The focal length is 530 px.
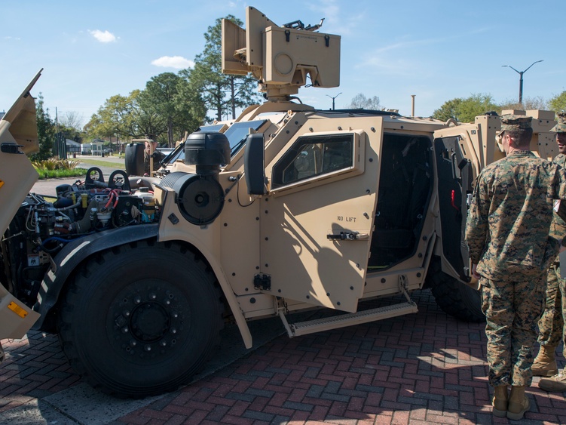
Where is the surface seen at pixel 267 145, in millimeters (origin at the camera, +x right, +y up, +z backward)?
(-131, 553, -4405)

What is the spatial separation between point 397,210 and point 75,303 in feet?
10.8

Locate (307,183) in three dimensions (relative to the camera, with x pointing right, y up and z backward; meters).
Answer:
(0.20, 0.23, -4.25)

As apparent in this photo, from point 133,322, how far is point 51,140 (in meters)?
26.9

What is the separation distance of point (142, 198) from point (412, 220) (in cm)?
269

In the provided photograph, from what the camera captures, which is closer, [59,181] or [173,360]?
[173,360]

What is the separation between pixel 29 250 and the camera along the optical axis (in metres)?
3.94

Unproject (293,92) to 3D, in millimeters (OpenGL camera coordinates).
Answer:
(120, 1376, -6139)

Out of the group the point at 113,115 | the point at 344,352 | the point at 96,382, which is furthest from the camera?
the point at 113,115

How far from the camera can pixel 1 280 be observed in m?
4.14

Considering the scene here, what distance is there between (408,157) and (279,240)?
1867 millimetres

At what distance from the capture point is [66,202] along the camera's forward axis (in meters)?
4.32

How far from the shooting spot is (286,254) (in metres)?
4.36

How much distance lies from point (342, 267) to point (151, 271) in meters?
1.44

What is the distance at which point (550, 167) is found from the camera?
3438 millimetres

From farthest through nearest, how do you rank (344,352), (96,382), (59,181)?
(59,181) > (344,352) > (96,382)

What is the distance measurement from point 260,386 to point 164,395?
28.1 inches

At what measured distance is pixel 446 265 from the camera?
5.18 m

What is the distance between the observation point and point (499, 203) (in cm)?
352

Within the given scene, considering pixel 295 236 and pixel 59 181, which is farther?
pixel 59 181

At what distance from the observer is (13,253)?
3.91m

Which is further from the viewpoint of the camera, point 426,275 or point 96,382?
point 426,275

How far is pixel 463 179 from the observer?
4.78 meters
